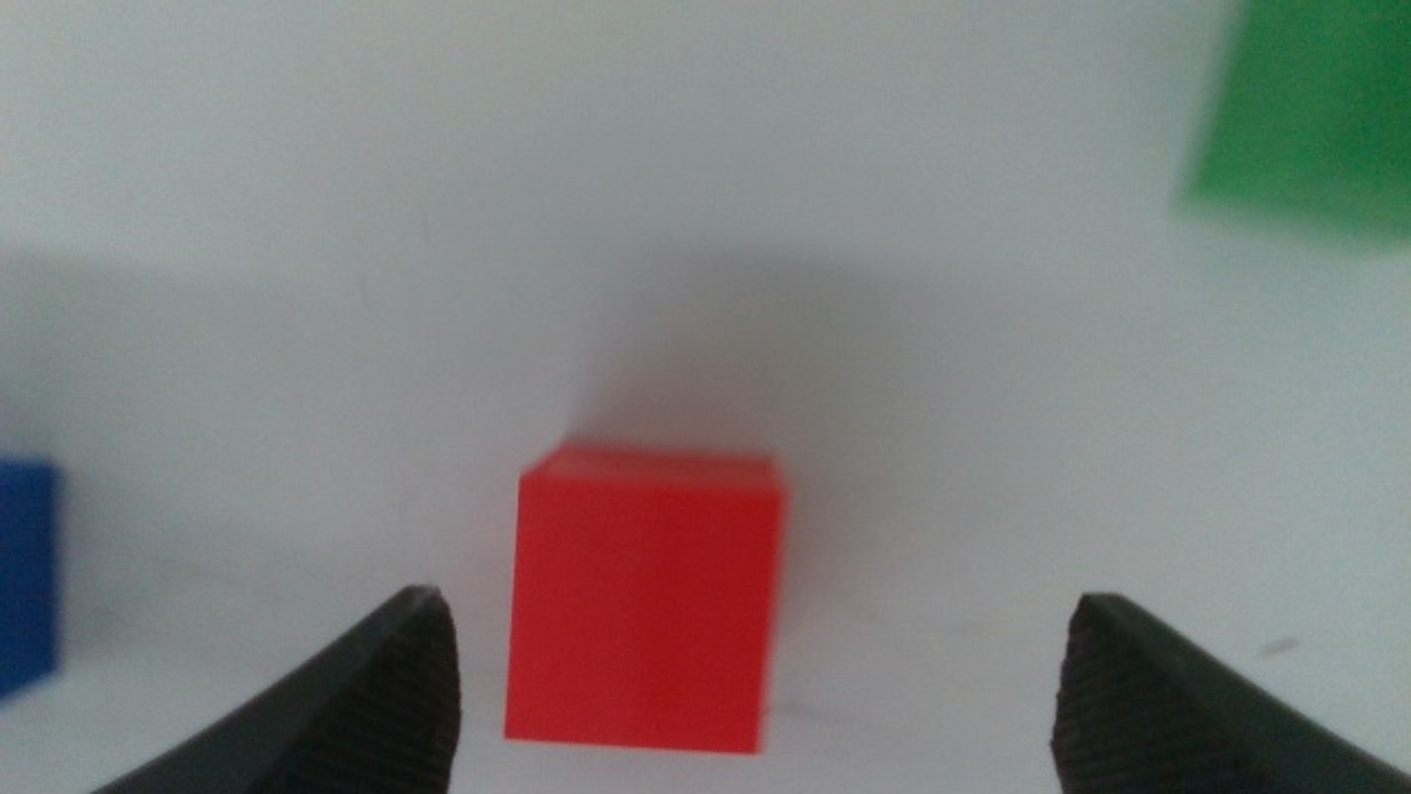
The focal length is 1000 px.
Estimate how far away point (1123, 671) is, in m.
0.10
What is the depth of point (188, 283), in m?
0.23
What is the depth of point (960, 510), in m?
0.23
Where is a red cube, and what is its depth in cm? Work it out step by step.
Position in the image: (649, 539)
Opposite edges: (515, 588), (772, 606)
Apparent span = sqrt((772 - 515)^2 + (606 - 588)^2) = 258 px
Physical span: about 4.4 cm
Distance from the camera = focal length * physical span / apparent span = 1000 * 4.4 / 258 = 17.1 cm
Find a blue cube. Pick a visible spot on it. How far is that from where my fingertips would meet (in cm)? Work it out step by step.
Where the fingertips would meet: at (761, 663), depth: about 11.9 cm
Blue cube: at (27, 475), depth: about 23.0 cm
Forward = object depth - fingertip depth = 23.0 - 11.9 = 11.1 cm
Right of the fingertips: about -16.3 cm
Down from the fingertips: about -1.4 cm
Distance = sqrt(forward^2 + right^2 + down^2) = sqrt(11.1^2 + (-16.3)^2 + (-1.4)^2) = 19.8 cm
